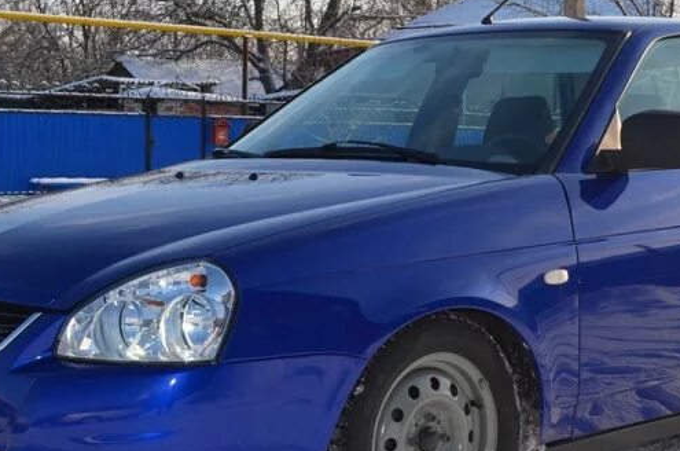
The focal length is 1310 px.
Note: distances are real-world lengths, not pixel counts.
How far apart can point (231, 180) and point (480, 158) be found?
75 cm

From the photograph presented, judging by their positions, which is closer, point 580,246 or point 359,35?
point 580,246

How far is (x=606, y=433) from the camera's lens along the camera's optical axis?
12.5ft

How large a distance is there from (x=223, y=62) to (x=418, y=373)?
86.1 ft

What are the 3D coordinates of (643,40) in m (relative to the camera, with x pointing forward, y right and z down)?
(4.22, 0.99, -0.60)

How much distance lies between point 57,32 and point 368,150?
29755 mm

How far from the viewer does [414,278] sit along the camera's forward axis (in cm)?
326

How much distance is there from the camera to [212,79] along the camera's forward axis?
3008cm

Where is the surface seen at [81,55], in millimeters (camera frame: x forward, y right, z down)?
(32652, -6305, -4154)

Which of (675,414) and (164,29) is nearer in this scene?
(675,414)

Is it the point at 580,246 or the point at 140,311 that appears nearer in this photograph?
the point at 140,311

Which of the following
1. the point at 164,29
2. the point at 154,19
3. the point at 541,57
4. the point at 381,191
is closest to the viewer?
the point at 381,191

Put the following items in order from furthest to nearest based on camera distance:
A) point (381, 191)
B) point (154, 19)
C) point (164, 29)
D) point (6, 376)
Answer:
point (154, 19)
point (164, 29)
point (381, 191)
point (6, 376)

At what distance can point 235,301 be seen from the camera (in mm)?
3015

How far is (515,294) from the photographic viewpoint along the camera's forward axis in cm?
347

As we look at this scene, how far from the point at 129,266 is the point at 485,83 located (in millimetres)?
1591

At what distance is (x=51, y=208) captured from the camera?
12.5 ft

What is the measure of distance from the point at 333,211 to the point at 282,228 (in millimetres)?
189

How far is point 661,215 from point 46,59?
2991 centimetres

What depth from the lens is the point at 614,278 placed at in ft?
12.3

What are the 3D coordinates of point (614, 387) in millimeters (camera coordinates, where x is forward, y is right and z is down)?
(3796, 803, 472)

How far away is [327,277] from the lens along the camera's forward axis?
10.3 feet

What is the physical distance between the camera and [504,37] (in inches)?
174
